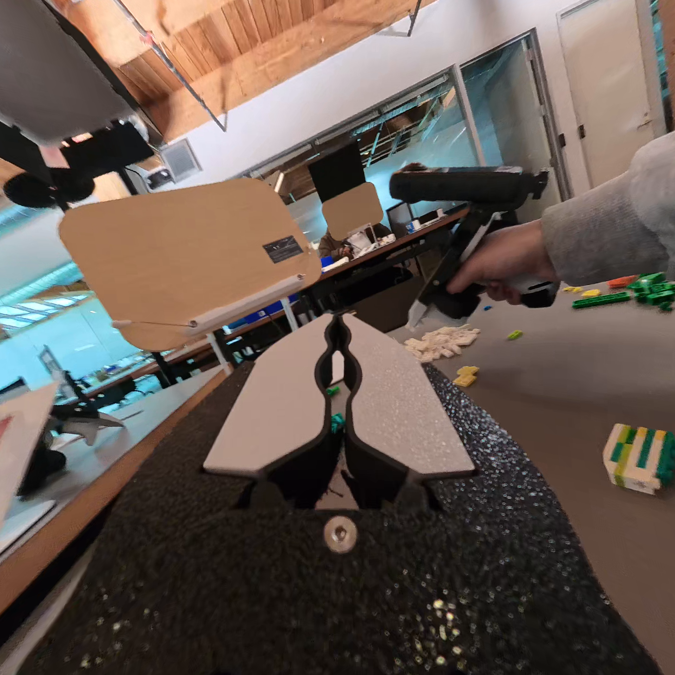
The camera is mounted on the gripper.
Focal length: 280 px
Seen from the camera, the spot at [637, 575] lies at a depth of 0.11 metres.
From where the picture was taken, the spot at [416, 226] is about 2.03 metres away.
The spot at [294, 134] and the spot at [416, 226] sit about 2.51 metres from each other.
